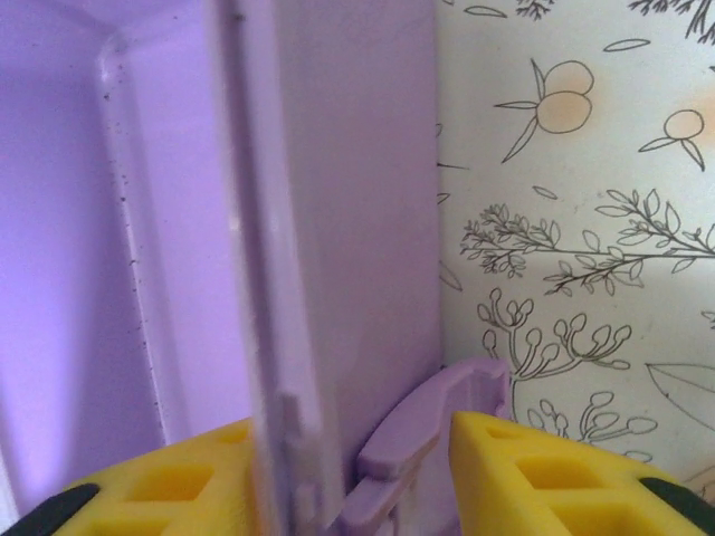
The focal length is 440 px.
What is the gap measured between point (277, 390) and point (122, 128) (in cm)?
15.3

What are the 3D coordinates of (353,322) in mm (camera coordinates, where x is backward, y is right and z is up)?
(-81, -1, -10)

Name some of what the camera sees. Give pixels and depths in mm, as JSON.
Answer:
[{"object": "latch", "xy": [430, 430], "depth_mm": 86}]

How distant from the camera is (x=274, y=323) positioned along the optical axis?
0.066m

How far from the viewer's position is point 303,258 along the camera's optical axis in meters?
0.067

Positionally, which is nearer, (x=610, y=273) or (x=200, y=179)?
(x=610, y=273)

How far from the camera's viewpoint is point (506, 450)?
0.071m

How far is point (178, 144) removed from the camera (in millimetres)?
159

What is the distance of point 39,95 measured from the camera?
0.158 meters

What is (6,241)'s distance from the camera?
0.160 metres

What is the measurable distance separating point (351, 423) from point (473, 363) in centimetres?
4.1

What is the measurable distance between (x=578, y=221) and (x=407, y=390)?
0.181 ft

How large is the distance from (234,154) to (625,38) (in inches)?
3.20

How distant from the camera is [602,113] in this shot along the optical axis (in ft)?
0.300

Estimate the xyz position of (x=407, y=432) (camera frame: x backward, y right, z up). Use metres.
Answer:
(-0.085, 0.009, -0.032)

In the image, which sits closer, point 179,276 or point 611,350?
point 611,350

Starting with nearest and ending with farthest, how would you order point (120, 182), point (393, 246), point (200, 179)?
point (393, 246) < point (200, 179) < point (120, 182)

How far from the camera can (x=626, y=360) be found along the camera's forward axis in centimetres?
10.0
